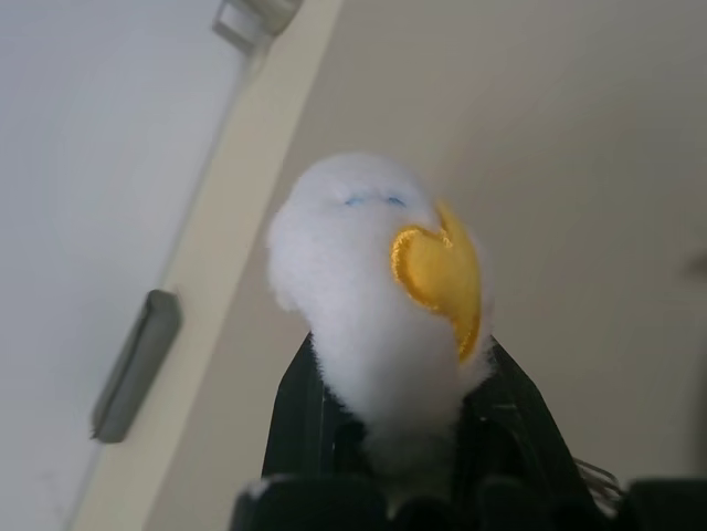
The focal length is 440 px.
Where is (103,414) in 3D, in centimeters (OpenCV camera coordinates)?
(-25.3, 14.8, 43.7)

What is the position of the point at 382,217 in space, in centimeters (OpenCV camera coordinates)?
(0.4, -0.8, 6.4)

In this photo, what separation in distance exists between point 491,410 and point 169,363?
436mm

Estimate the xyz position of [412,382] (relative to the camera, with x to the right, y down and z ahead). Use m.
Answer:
(0.008, 0.016, 0.060)

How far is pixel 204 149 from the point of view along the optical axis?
0.581 m

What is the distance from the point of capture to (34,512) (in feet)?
1.645

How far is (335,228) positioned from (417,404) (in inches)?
1.09

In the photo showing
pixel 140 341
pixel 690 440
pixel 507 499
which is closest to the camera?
pixel 507 499

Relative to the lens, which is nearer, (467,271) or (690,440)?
(467,271)

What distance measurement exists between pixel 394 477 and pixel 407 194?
0.044 meters

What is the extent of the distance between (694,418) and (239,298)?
0.317 metres

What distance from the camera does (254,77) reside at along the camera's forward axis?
0.558 metres

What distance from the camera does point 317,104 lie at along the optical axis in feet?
1.213

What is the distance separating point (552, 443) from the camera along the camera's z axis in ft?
0.197

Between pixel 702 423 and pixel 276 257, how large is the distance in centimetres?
11.4

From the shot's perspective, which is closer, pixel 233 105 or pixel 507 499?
pixel 507 499

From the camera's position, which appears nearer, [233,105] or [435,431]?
[435,431]

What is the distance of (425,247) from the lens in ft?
0.209

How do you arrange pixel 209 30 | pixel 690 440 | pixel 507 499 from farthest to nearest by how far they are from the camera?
1. pixel 209 30
2. pixel 690 440
3. pixel 507 499

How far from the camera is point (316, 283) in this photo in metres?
0.062

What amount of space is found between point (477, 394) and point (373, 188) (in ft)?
0.116

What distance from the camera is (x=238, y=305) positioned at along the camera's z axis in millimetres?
364

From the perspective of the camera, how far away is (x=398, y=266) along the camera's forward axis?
6.1 cm
